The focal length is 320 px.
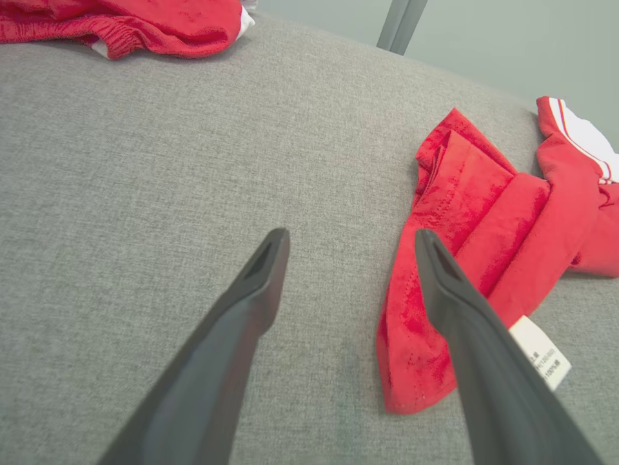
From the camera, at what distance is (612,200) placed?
0.740ft

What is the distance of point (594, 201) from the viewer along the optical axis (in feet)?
0.643

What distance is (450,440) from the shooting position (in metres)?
0.143

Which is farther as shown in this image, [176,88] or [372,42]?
[372,42]

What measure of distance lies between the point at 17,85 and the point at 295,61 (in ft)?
0.654

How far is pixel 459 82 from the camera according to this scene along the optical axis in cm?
36.9

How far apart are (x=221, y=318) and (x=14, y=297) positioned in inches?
4.70

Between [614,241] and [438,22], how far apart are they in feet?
2.067

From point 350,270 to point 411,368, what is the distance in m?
0.057

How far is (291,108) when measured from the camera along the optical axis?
238mm

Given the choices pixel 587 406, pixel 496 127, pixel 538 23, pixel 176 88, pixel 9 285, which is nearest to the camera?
pixel 9 285

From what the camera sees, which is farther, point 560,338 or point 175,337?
point 560,338

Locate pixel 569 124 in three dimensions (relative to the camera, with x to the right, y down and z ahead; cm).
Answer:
(28.8, -11.9, 31.3)

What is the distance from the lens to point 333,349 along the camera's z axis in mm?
151

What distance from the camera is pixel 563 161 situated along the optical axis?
24.4cm

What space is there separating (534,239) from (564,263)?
0.023 m

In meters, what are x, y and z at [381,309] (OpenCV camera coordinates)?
(0.038, 0.041, 0.165)

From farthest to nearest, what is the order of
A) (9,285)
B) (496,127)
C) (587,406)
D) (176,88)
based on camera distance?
(496,127) → (176,88) → (587,406) → (9,285)

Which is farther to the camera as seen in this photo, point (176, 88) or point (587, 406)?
point (176, 88)

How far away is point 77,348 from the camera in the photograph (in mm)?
133

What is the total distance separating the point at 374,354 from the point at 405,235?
0.070 meters

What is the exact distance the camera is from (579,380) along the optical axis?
0.549ft

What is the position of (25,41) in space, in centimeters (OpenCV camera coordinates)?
(-19.6, -13.2, 22.1)
